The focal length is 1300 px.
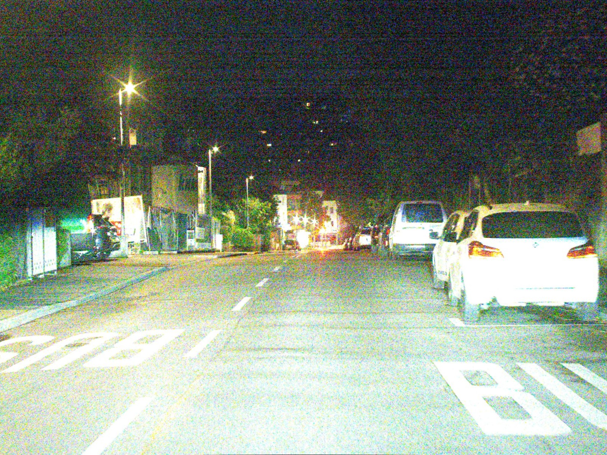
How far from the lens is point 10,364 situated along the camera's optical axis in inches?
525

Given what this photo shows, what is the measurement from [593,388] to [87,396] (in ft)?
13.6

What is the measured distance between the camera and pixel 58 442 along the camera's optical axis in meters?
8.42

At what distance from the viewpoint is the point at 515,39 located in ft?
136

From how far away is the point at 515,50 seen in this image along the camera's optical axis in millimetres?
35390

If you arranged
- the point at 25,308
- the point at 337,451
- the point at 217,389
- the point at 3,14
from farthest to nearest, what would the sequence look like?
1. the point at 3,14
2. the point at 25,308
3. the point at 217,389
4. the point at 337,451

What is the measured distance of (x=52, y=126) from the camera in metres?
28.1

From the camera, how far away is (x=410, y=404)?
9876mm

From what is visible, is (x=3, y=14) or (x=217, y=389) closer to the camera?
(x=217, y=389)

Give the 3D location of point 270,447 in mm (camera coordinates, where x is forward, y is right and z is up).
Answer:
(8102, -207, -1360)

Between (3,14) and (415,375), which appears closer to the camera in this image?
(415,375)

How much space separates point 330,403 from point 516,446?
1.92 m

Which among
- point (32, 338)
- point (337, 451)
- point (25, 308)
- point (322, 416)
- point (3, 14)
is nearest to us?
point (337, 451)

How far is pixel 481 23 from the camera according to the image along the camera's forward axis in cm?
4081

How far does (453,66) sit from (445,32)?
205 centimetres

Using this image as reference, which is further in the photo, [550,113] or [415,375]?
[550,113]

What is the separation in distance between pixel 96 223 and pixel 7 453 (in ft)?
97.4

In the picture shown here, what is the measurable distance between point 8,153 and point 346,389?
14926 mm

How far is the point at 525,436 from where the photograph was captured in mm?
8391

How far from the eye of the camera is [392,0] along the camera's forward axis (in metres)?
46.4

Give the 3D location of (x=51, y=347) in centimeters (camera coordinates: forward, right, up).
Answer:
(1480, -287, -135)

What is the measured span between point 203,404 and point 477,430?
216 centimetres

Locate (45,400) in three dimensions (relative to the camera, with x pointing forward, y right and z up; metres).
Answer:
(10.59, -2.10, -1.40)
